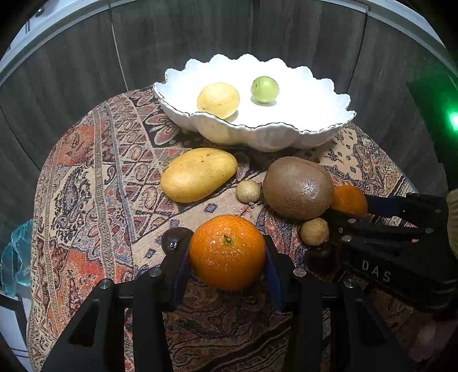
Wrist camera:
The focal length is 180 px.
Question: Judging sizes from this photo as if everything were the same distance away, would you overestimate or underestimate the size of the green apple relative to the kiwi?
Answer: underestimate

Question: Suppose a leash fixed at the camera lets a toy go as far as the kiwi at most. Could the toy get to the lemon?
Answer: no

Question: If this picture were projected onto a translucent screen, which side would the patterned cloth located at (94, 186) be on for someone watching from behind it: right or left?
Answer: right

Question: If someone looked at this image through the back of the sheet, on which side of the kiwi would they see the lemon, right or left?
Answer: right

Question: Which side of the kiwi, right or left from the camera's view, is nearer to the lemon for a hand to reach in?
Answer: left

Question: If the picture loses rows of pixels from its bottom, does the green apple outlast the mango?
Answer: yes

